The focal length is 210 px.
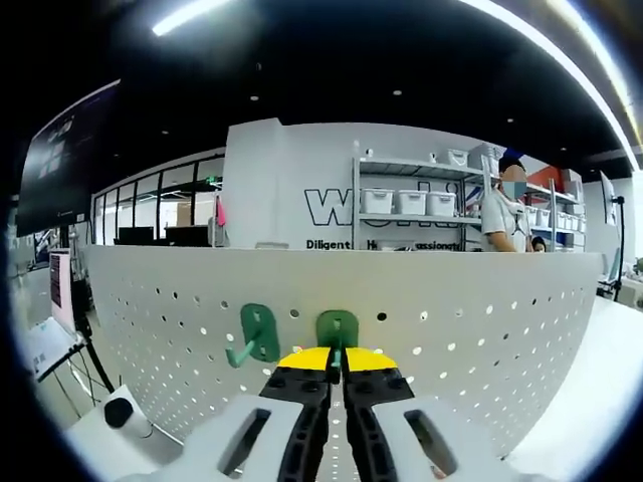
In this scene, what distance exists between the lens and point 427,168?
81.56 inches

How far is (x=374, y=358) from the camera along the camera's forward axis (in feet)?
0.288

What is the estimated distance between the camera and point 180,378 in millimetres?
142

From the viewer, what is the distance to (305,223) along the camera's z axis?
258.6cm

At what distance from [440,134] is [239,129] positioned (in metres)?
2.814

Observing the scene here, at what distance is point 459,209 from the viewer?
2563 mm

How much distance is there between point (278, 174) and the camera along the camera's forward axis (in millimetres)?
2521

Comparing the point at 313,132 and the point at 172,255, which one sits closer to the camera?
the point at 172,255

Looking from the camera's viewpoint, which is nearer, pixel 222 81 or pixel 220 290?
pixel 220 290

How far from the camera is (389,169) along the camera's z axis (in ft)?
7.253

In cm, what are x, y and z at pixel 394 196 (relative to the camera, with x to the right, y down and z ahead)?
(61.1, -51.5, 207.0)

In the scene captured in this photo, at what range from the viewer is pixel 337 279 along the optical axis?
0.116 meters

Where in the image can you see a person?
(502,216)

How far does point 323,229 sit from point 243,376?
2485 millimetres

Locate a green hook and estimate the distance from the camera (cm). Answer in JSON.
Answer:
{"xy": [338, 328], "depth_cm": 11.6}

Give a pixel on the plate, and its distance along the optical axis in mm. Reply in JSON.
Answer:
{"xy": [471, 320], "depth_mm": 112}

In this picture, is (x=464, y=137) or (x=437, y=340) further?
(x=464, y=137)

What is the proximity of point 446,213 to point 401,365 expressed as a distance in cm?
220.7

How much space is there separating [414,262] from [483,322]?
2.81 inches

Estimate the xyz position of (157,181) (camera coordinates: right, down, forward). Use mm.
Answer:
(-3697, -1367, 3117)
